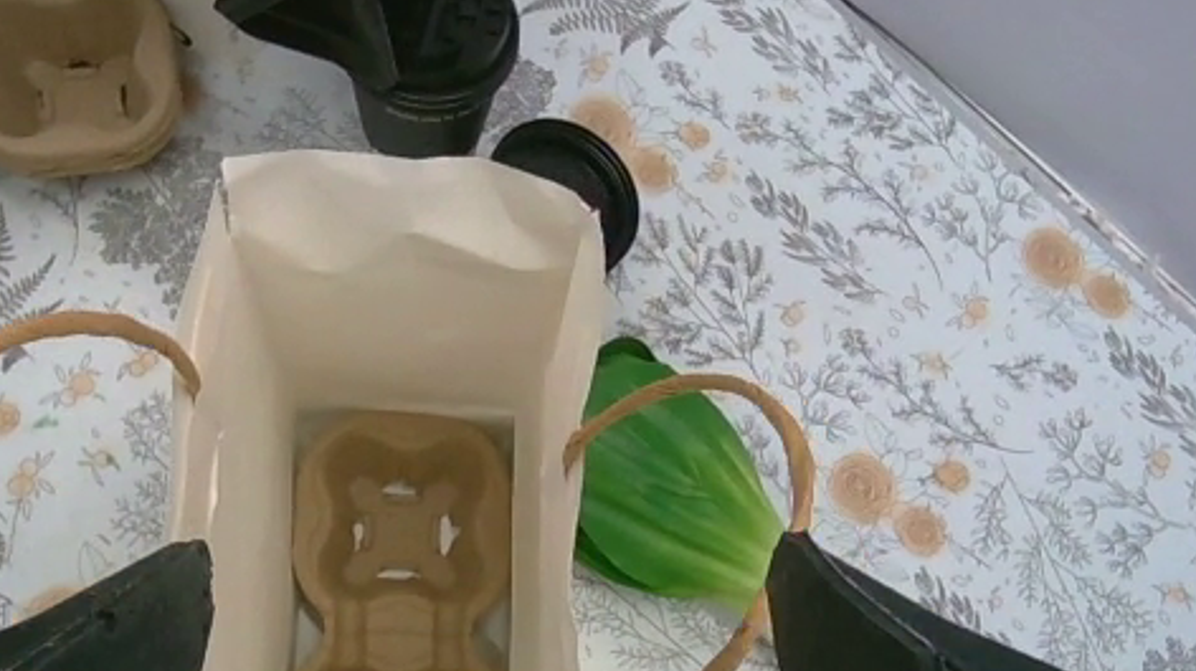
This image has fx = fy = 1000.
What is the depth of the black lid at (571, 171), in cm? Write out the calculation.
Real span ≈ 8.7 cm
Opposite edges: (523, 124), (635, 234)
Apparent span = √((635 − 523)² + (234 − 124)²) = 157 px
Distance from the camera = focal length × real span / apparent span = 1000 × 8.7 / 157 = 55.4 cm
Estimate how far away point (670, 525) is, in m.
0.480
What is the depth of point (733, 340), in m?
0.575
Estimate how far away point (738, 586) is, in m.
0.484
